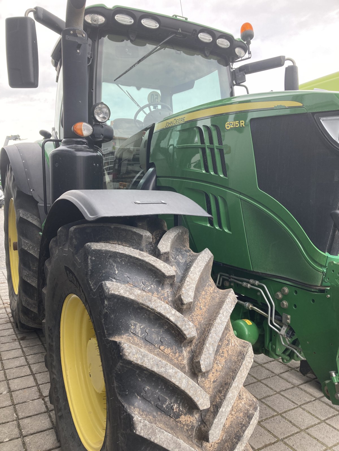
Seen from the camera, the black plastic fender at 108,211 lies at a depth of 8.7 feet.
distance from the black mirror housing at 21,53 to the black plastic fender at 108,211 is roughly 3.9 feet
From the viewpoint of this photo, the black mirror housing at 21,53 is 10.7 feet away.
The span of the black mirror housing at 21,53 along its longest direction is 1.3 feet.
